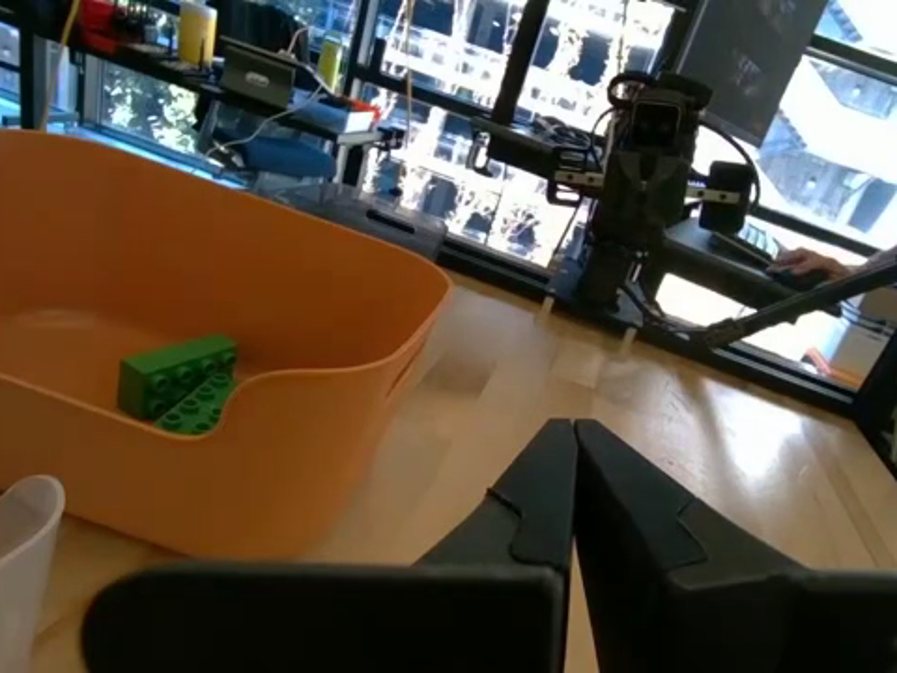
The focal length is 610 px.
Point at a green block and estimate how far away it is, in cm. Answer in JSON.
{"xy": [165, 372], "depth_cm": 33.8}
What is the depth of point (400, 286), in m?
0.385
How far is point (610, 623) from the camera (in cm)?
7.7
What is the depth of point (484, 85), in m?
3.361
